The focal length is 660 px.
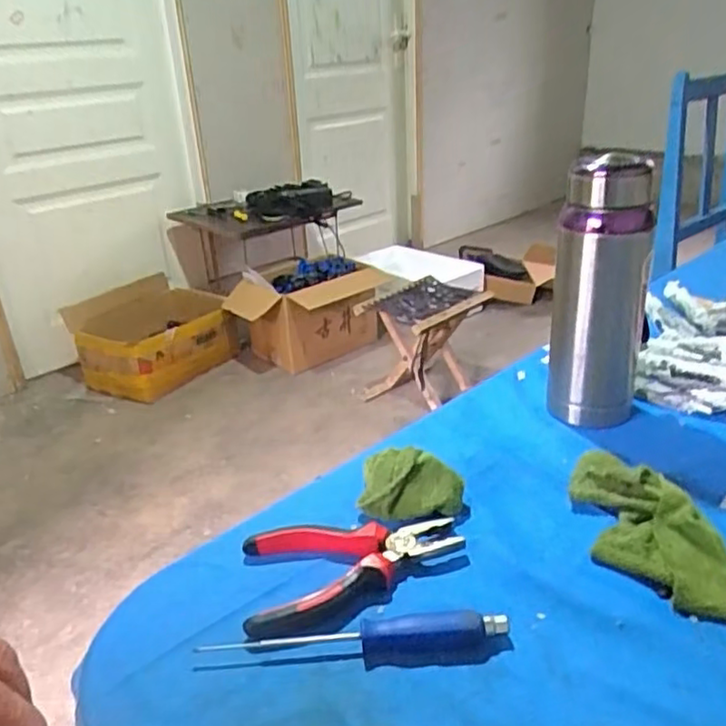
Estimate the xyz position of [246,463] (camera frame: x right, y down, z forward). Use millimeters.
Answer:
(-308, 265, 1754)

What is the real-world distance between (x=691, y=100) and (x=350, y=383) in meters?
1.199

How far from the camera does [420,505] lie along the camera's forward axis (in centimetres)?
51.5

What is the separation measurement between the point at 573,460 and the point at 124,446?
59.08 inches

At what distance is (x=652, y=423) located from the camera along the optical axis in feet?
2.066

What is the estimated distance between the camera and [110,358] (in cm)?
207.8

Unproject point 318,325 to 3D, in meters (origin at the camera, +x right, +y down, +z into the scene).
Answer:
(-0.143, -0.122, 2.152)

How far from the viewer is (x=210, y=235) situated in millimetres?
2381

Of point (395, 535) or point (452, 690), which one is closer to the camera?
point (452, 690)

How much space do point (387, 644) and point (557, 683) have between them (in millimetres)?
102

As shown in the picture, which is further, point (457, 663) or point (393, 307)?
point (393, 307)

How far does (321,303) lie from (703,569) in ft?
5.701

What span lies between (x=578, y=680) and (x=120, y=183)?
7.799 ft

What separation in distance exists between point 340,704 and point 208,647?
93mm

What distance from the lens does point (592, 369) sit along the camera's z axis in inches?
24.11

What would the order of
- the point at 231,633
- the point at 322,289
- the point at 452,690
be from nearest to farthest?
the point at 452,690
the point at 231,633
the point at 322,289

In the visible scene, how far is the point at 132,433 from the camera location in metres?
1.863

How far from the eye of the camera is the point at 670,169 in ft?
4.881

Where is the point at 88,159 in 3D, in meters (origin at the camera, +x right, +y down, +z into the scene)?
(-0.933, -0.693, 2.260)

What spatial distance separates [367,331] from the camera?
7.252ft

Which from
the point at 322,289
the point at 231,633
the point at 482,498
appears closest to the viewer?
the point at 231,633

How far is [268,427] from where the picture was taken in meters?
1.890

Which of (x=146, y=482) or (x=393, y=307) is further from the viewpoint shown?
(x=393, y=307)
